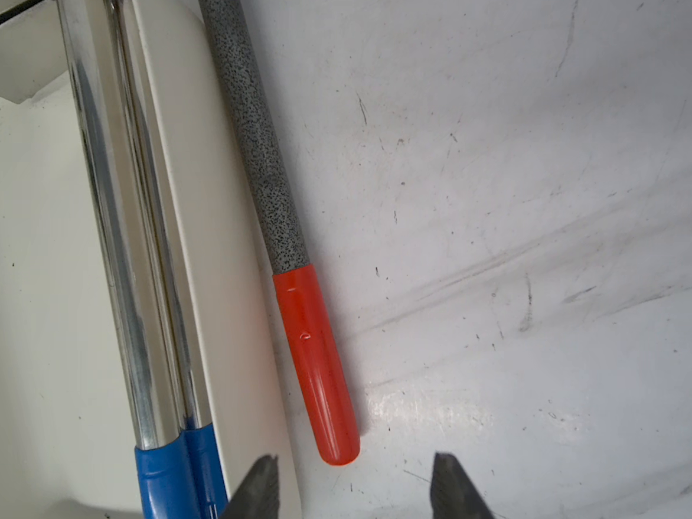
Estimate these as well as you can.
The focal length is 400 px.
### how much do we shift the wrist sideways to center the fingers on the blue grip located at <172, 518>
[mm] Return JSON. Use signs: + is right.
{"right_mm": -98}

### Along the approach axis only, how far from the fingertips to the blue grip located at <172, 518>? [mm] Return JSON.
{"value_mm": 65}

